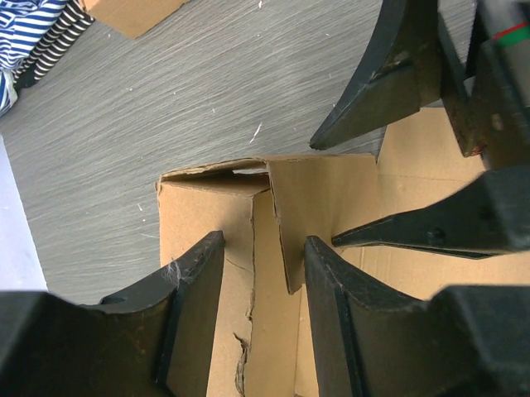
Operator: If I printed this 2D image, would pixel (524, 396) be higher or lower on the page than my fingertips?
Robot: Pixel (524, 396) is lower in the 2D image.
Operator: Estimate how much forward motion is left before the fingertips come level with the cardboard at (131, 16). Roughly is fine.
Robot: It's 28 centimetres.
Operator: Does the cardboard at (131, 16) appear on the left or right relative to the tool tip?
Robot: Left, judging by the image.
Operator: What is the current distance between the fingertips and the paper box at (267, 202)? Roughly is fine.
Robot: The gap is 2 centimetres.
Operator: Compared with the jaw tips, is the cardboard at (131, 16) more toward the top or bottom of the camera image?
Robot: The cardboard at (131, 16) is nearer the top of the camera image than the jaw tips.
